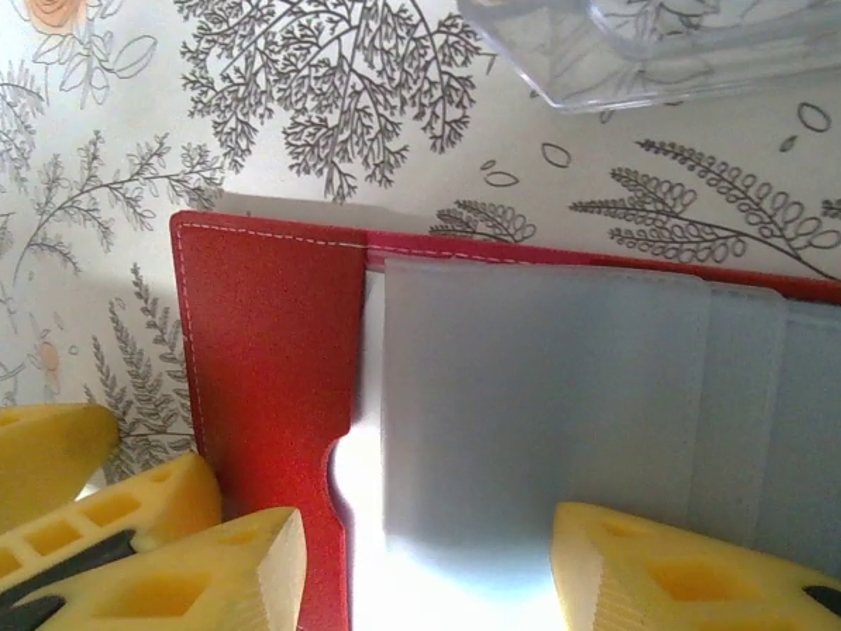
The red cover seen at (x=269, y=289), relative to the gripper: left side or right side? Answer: Should be left.
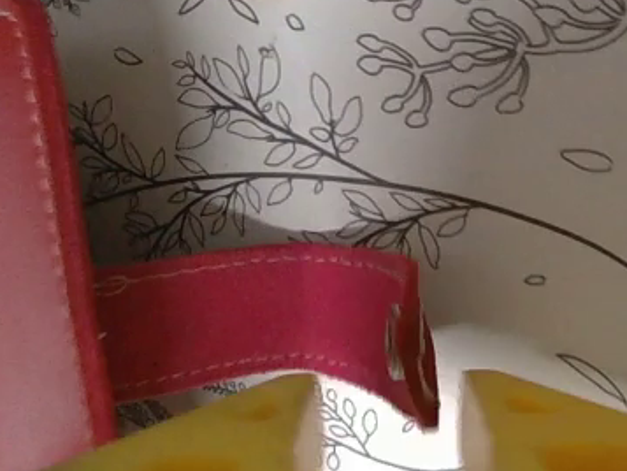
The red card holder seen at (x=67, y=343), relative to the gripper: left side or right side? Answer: Should be left.
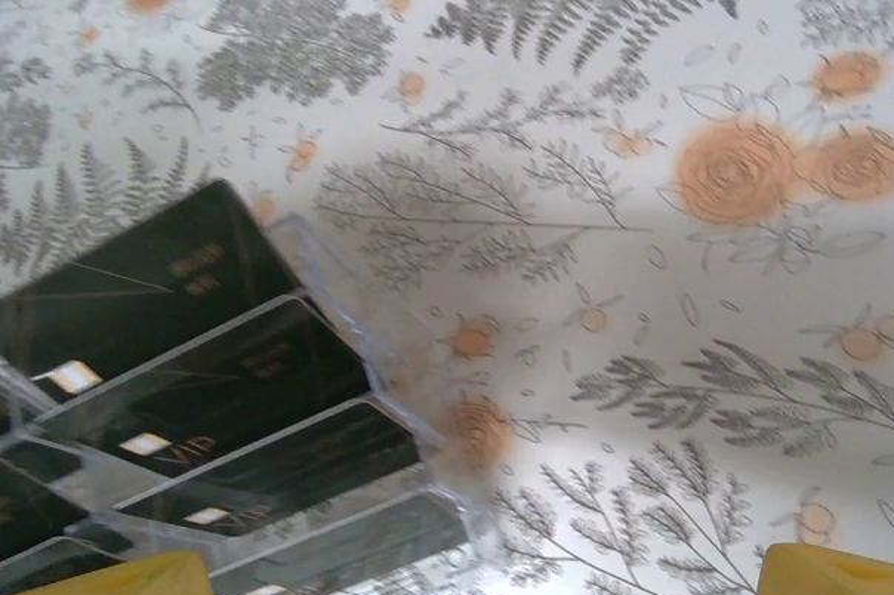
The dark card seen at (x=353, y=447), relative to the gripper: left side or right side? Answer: Should be left.
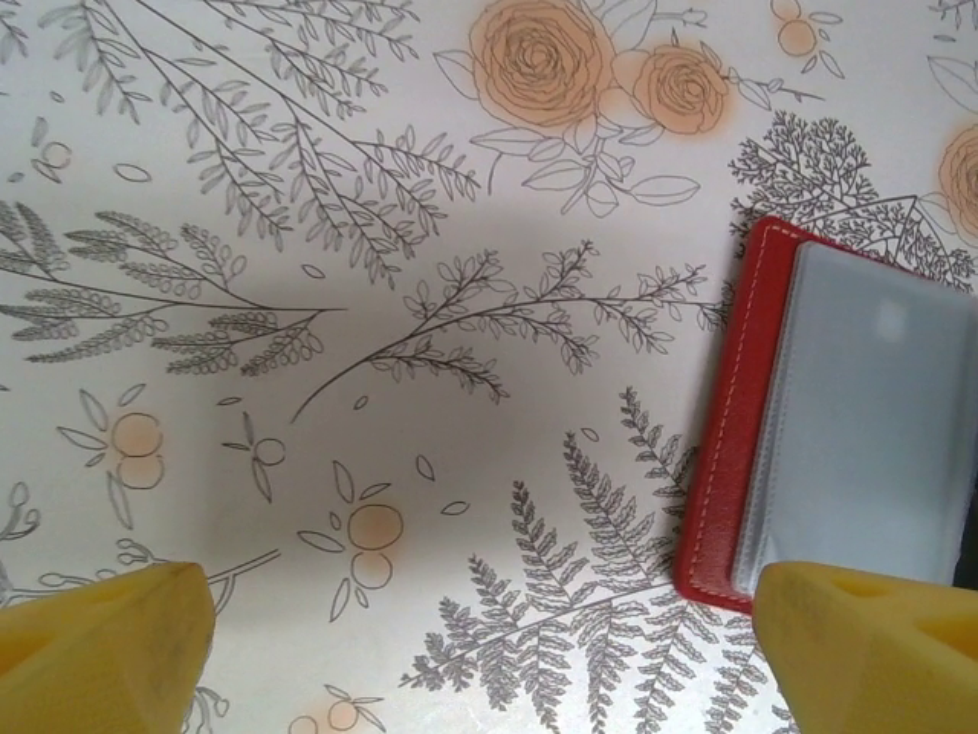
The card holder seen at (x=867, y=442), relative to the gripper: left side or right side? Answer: Should be right.
